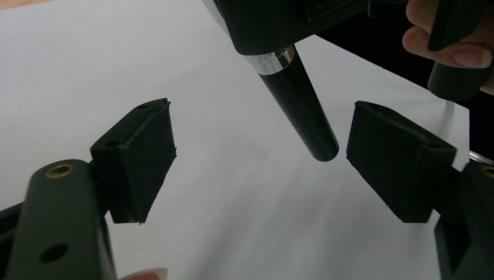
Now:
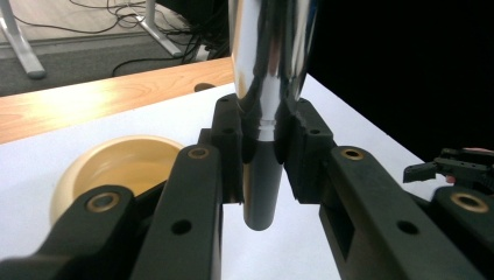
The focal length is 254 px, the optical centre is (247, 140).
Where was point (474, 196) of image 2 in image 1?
on the gripper
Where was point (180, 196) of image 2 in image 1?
on the gripper
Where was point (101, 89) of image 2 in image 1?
out of view
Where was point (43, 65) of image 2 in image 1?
out of view
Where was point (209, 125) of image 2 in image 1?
[28, 44]
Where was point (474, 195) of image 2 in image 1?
on the gripper
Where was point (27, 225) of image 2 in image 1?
out of view
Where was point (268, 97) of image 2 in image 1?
moved
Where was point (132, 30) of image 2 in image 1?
out of view
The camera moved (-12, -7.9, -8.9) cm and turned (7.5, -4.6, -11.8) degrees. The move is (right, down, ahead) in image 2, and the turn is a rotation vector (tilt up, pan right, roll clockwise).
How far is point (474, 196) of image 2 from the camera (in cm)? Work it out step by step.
In image 1: it moves with the camera, so can't triangulate
Depth by eye ≈ 6.3 cm
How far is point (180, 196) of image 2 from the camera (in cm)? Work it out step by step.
In image 1: it moves with the camera, so can't triangulate
Depth by eye ≈ 6.1 cm
